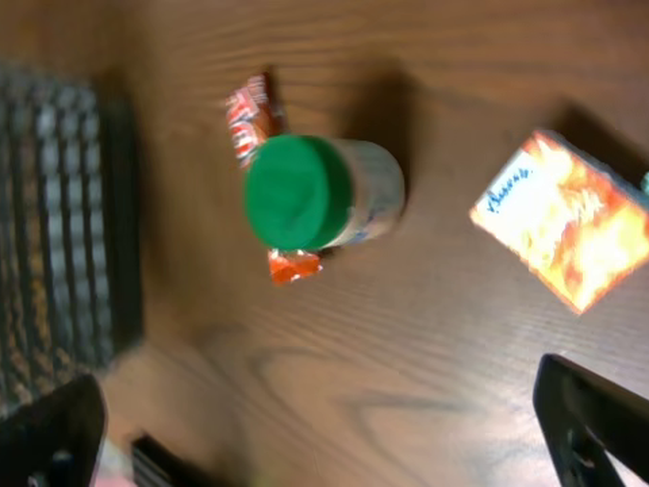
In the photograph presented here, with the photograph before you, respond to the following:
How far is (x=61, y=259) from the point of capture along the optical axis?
1.459 feet

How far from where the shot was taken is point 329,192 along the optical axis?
0.228m

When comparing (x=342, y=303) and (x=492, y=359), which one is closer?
(x=492, y=359)

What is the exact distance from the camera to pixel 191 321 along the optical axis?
18.50 inches

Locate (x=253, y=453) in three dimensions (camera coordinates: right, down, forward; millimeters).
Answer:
(-69, 204, 423)

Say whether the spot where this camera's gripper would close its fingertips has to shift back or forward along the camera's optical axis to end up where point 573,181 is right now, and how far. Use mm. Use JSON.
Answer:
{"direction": "forward", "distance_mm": 103}

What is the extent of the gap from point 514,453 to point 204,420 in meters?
0.330

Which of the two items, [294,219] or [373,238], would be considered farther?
[373,238]

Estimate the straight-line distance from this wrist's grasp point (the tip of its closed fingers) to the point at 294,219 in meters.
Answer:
0.154

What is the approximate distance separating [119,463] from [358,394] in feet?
1.631

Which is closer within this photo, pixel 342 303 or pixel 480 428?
pixel 480 428

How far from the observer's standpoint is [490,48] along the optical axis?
244 millimetres

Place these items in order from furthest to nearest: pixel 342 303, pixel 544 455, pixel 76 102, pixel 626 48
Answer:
1. pixel 76 102
2. pixel 342 303
3. pixel 544 455
4. pixel 626 48

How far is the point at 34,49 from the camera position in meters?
0.703

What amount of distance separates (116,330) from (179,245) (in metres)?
0.139

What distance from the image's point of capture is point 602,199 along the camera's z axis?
0.192m

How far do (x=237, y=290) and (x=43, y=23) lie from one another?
0.585m

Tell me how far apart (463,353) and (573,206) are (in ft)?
0.379

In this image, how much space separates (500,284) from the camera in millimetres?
253

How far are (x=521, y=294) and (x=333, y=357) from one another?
15.3cm

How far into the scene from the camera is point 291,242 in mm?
243

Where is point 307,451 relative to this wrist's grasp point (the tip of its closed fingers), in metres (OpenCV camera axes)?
(-0.011, 0.142, 0.277)

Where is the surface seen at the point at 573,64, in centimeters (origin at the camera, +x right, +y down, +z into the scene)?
(12.3, -8.9, 21.9)

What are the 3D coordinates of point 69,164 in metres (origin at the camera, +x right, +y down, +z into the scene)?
(-0.264, -0.082, 0.442)

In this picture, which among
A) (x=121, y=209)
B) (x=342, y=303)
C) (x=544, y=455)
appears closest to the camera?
(x=544, y=455)

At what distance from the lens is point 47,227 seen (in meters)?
0.430

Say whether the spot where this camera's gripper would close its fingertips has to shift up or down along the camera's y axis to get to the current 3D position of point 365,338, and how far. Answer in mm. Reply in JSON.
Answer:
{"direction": "down", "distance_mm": 35}
